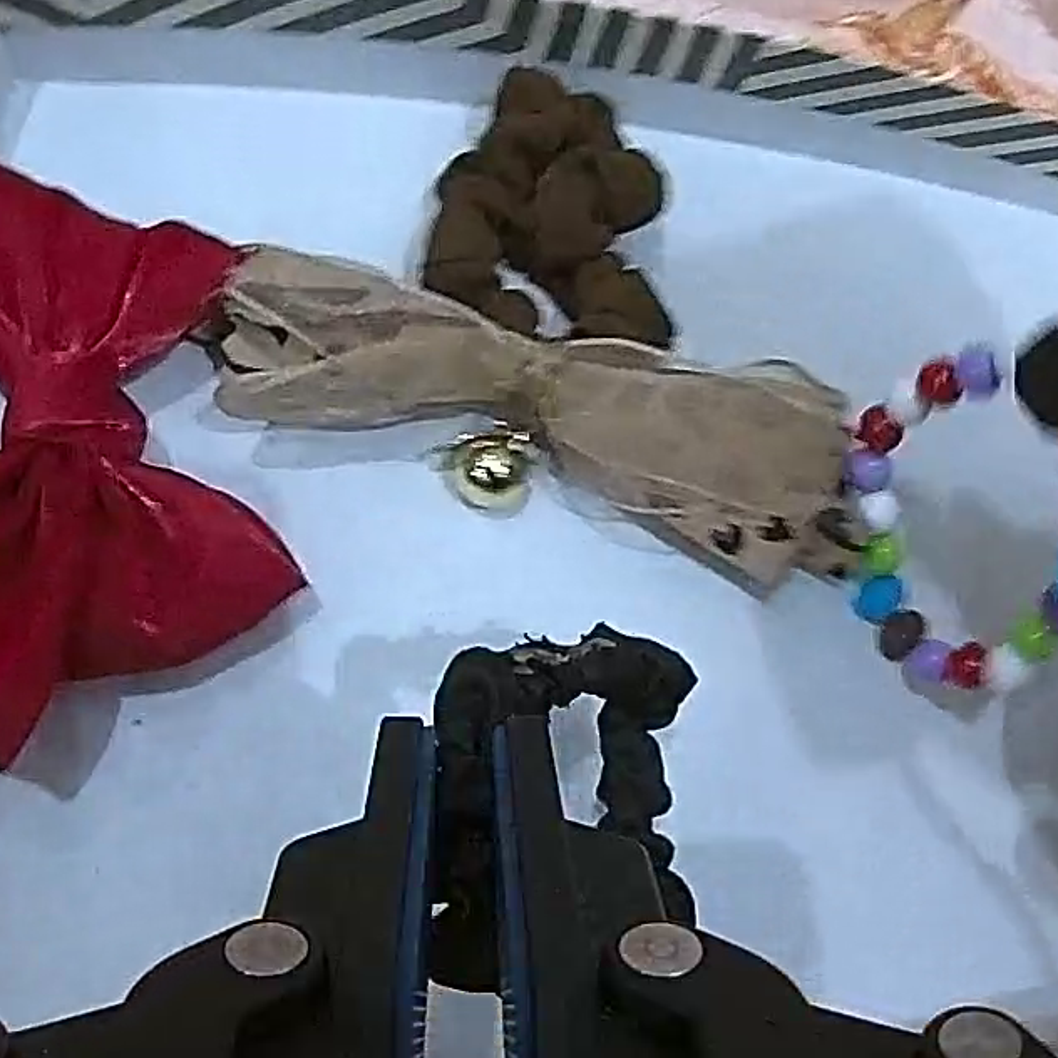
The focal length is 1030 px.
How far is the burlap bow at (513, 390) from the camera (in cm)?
19.3
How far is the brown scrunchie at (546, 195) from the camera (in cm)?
21.9
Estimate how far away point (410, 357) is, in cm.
17.9
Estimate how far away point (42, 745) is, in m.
0.164
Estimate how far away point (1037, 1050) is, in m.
0.061
